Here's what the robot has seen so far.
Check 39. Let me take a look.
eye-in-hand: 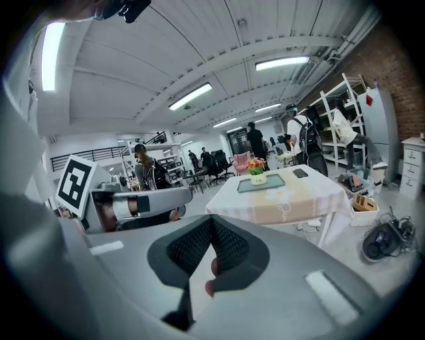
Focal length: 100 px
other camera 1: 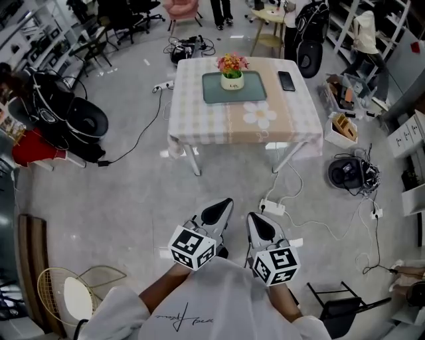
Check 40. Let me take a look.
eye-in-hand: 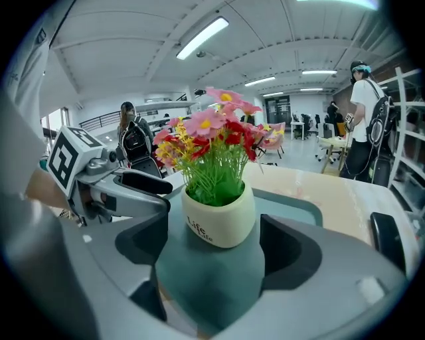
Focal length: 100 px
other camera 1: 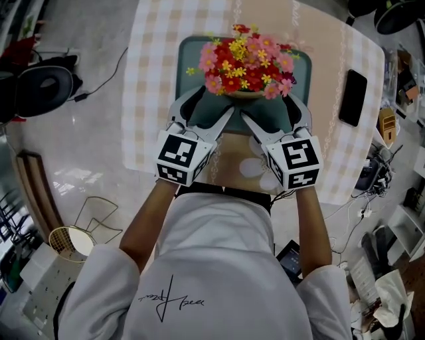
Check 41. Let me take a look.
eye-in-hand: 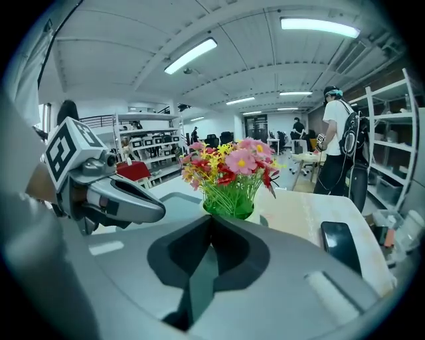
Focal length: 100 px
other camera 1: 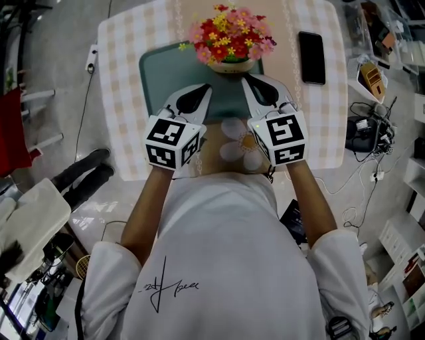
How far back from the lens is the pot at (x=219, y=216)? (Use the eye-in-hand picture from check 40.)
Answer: Approximately 0.12 m.
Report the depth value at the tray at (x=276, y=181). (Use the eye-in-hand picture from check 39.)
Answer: Approximately 0.67 m.
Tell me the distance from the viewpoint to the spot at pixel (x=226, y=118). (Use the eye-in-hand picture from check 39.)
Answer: Approximately 5.17 m.
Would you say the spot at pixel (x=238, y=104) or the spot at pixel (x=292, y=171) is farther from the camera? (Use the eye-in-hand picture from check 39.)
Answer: The spot at pixel (x=238, y=104).
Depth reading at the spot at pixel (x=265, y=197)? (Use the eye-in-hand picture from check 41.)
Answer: Approximately 0.31 m.
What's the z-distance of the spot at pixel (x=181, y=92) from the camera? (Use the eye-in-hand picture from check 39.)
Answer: Approximately 2.16 m.
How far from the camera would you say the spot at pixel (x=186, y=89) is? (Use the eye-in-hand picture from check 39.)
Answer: Approximately 2.12 m.
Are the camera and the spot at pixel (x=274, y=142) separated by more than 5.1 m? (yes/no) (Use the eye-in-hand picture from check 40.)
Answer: No.
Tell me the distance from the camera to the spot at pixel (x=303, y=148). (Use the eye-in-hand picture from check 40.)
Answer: Approximately 2.57 m.
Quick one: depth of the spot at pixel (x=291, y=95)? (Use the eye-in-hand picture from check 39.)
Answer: Approximately 3.36 m.
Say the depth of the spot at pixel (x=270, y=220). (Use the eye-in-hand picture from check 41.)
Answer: Approximately 0.21 m.
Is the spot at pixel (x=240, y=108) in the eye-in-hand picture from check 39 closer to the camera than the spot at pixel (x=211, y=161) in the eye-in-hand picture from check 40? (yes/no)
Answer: No.
